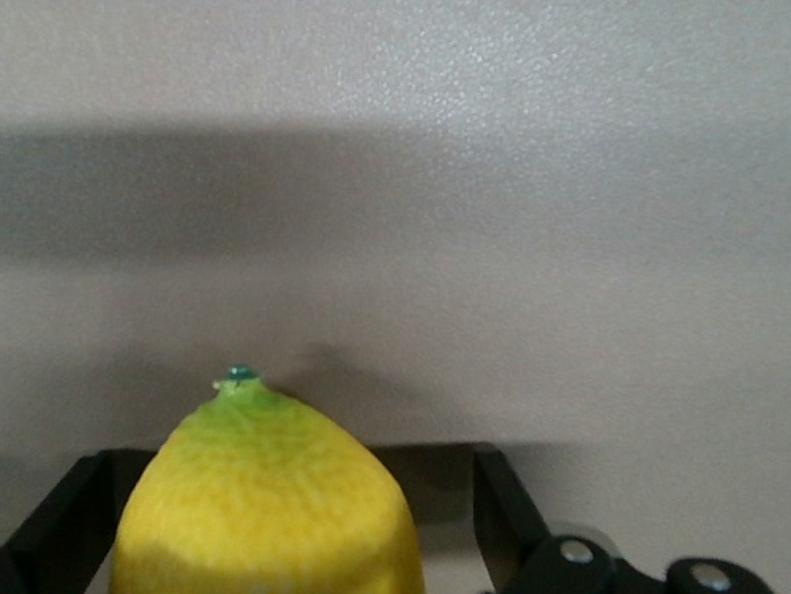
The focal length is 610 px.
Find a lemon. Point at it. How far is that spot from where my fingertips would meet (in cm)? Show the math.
Where the fingertips would meet: pixel (294, 462), depth ≈ 16.4 cm
Lemon: pixel (259, 512), depth ≈ 10.2 cm
Ahead = object depth - fingertip depth = 10.2 - 16.4 = -6.2 cm
Right of the fingertips ≈ -0.2 cm
Down from the fingertips ≈ -1.4 cm
Total distance = sqrt(ahead^2 + right^2 + down^2) = sqrt((-6.2)^2 + (-0.2)^2 + (-1.4)^2) = 6.4 cm
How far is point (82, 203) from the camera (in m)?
0.13
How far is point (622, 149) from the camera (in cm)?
13.3
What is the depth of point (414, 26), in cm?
12.8
